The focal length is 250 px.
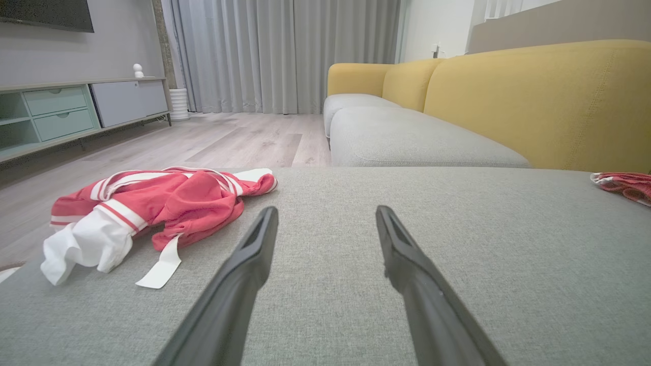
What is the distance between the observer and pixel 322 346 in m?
0.179

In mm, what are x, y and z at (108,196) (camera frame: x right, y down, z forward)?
(-234, 3, 261)

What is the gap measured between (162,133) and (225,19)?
1883mm

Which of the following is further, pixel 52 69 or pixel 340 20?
pixel 340 20

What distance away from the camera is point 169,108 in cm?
263.1

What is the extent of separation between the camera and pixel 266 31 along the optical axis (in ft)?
10.636

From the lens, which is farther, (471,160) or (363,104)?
(363,104)

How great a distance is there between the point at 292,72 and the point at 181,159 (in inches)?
92.52

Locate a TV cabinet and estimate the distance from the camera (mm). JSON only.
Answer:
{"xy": [61, 112], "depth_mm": 1495}

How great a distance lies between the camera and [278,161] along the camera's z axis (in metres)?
1.689

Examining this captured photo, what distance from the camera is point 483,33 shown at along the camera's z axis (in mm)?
1504

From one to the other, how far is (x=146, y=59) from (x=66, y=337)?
3.478m

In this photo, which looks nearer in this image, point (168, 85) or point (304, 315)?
point (304, 315)

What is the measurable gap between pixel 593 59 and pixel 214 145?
7.055 feet

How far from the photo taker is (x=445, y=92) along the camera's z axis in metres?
1.373

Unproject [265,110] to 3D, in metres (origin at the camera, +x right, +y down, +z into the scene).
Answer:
(-0.883, -1.230, 3.656)

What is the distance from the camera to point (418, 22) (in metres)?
2.527

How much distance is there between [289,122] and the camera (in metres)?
3.008
